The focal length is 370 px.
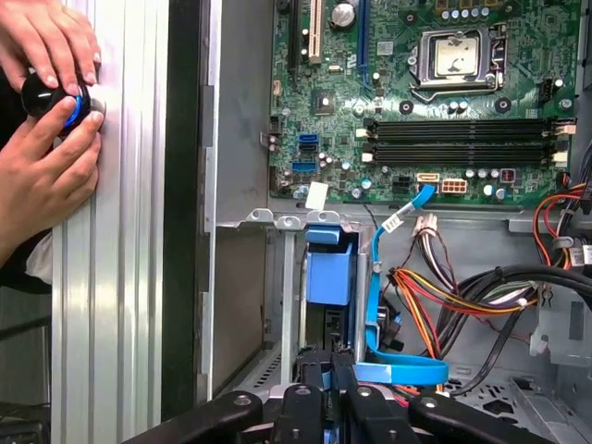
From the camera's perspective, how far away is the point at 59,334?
16.94 inches

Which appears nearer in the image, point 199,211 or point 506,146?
point 199,211

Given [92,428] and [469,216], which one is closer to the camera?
[469,216]

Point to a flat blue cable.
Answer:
(376,306)

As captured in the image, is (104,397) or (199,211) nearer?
(199,211)

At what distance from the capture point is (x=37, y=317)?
137.8 cm

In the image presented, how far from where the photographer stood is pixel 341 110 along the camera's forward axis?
32.5cm

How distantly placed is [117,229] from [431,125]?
1.119 feet

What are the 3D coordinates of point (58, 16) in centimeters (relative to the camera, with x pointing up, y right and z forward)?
(21.3, -24.1, 36.8)

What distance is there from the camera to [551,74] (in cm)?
28.5

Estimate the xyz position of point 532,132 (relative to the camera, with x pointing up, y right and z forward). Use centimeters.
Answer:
(7.3, 18.5, 28.4)

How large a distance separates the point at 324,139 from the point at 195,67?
16.1 cm

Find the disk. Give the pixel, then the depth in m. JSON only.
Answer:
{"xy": [329, 276], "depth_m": 0.190}

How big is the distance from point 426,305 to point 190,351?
0.21 meters

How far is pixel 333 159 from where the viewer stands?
1.076 feet

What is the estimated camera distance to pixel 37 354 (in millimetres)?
1428

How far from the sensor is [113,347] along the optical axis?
41.4 centimetres

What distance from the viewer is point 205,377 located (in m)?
0.20

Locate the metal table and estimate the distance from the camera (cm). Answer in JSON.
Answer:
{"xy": [119, 278], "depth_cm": 41.0}

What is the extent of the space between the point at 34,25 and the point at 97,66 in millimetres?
63
